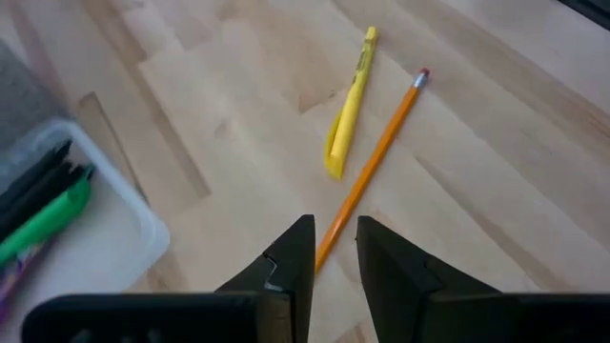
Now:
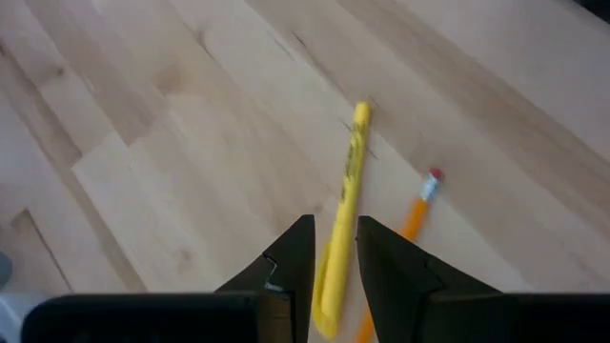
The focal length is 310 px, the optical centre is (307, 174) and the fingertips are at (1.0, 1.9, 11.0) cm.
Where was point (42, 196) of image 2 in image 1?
[109, 84]
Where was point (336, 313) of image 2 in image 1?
[345, 151]
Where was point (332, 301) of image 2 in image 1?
[342, 142]
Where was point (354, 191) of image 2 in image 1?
[363, 78]
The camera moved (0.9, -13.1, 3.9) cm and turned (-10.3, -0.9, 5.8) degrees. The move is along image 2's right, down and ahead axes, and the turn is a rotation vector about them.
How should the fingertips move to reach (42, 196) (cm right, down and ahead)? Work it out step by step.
Match in image 1: (109, 84)
Lens distortion: small
Without the rotation = (109, 84) rotated by (10.3, 0.9, -5.8) degrees = (92, 43)
Parallax in y = 43 - 196 = -153 px
Pixels from centre = 43 - 174 = -131 px
Depth = (focal length · move down - pixels from centre · move ahead) / parallax = (310 · (-13.1) - (-131) · 3.9) / (-153) = (-4061 - (-510.9)) / (-153) = -3550.1 / (-153) = 23.2 cm
Right of the camera ≈ -20.2 cm
Down from the camera ≈ 1.7 cm
From the fingertips = (right, down, depth) - fingertips = (-20.2, 1.7, 23.2) - (1.0, 1.9, 11.0) = (-21.2, -0.2, 12.2) cm
Is that point where the fingertips would close? no
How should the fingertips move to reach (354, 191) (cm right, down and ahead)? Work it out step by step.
Match in image 1: (363, 78)
Lens distortion: small
Without the rotation = (363, 78) rotated by (10.3, 0.9, -5.8) degrees = (359, 6)
Parallax in y = 6 - 191 = -185 px
Pixels from centre = 6 - 174 = -168 px
Depth = (focal length · move down - pixels from centre · move ahead) / parallax = (310 · (-13.1) - (-168) · 3.9) / (-185) = (-4061 - (-655.2)) / (-185) = -3405.8 / (-185) = 18.4 cm
Right of the camera = (x - centre x) · depth / focal length = (354 - 307) · 18.4 / 310 = 2.8 cm
Down from the camera = (y - centre y) · depth / focal length = (191 - 174) · 18.4 / 310 = 1.0 cm
From the fingertips = (right, down, depth) - fingertips = (2.8, 1.0, 18.4) - (1.0, 1.9, 11.0) = (1.8, -0.9, 7.4) cm
Is that point where the fingertips would close? no
